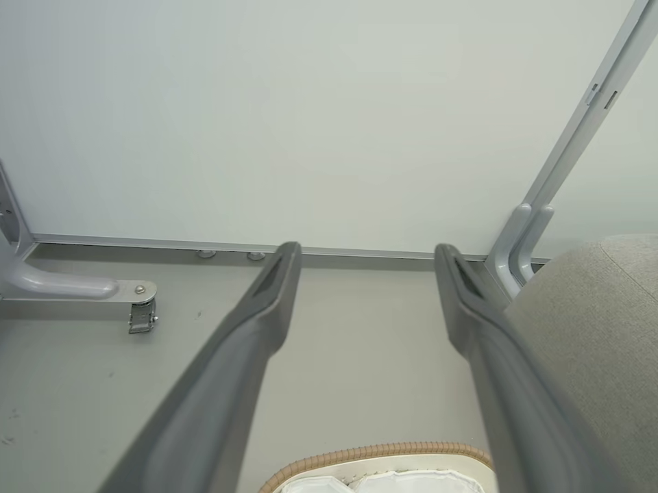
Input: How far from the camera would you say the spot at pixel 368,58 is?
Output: 20.6 in
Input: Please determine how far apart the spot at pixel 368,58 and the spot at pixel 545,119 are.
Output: 14.7 in
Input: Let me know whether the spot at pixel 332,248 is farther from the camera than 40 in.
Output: No
